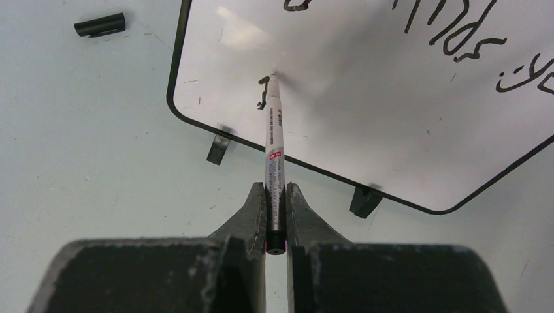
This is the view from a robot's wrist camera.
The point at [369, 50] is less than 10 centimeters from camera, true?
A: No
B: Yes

A

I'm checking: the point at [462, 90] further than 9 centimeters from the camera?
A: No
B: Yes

B

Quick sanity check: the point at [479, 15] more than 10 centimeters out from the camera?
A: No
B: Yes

B

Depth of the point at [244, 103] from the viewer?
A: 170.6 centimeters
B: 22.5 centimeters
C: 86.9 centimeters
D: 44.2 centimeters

B

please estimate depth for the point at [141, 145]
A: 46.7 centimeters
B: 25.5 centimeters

B

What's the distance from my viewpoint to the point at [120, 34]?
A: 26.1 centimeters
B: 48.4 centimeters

A

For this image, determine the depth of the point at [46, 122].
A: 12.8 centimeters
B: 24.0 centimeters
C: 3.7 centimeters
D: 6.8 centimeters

B

